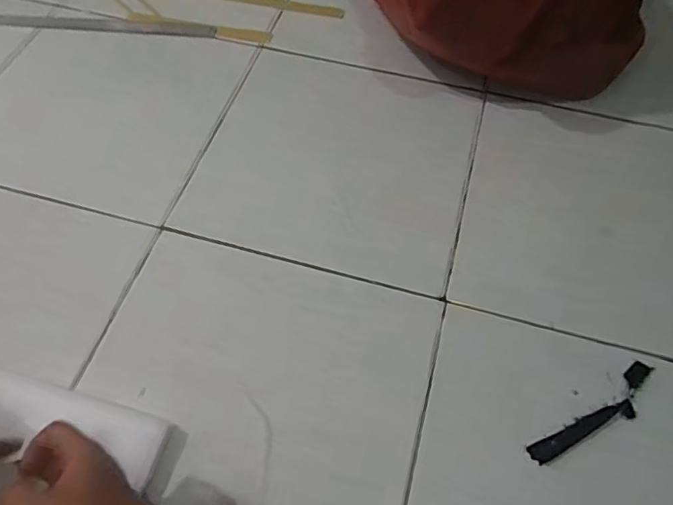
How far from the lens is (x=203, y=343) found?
0.650m

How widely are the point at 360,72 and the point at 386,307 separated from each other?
458 millimetres

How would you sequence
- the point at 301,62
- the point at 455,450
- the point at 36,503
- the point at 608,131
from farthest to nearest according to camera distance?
the point at 301,62
the point at 608,131
the point at 455,450
the point at 36,503

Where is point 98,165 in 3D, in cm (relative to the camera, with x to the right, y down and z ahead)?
(-38.7, -14.1, 85.1)

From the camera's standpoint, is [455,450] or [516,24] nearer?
[455,450]

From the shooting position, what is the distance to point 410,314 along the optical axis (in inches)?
26.03

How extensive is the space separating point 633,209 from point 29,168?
89.1cm

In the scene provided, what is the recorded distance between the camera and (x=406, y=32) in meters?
0.793

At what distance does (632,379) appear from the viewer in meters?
0.614

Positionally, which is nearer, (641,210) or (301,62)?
(641,210)

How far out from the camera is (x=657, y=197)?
693 millimetres

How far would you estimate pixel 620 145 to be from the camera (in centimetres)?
77.3

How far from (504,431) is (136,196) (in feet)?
2.095

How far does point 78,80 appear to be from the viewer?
886 mm

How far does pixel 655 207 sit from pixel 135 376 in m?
0.697

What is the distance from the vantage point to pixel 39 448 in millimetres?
427

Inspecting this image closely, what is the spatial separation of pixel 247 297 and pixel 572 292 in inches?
17.69

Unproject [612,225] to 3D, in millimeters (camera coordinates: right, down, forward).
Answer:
(384, -37, 724)

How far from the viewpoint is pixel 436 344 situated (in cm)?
64.2

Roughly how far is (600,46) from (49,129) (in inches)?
33.29

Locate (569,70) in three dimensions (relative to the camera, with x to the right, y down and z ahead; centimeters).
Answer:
(34.7, -27.2, 77.8)

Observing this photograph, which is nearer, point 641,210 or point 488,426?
point 488,426

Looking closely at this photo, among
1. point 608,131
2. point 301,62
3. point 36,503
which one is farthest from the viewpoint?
point 301,62
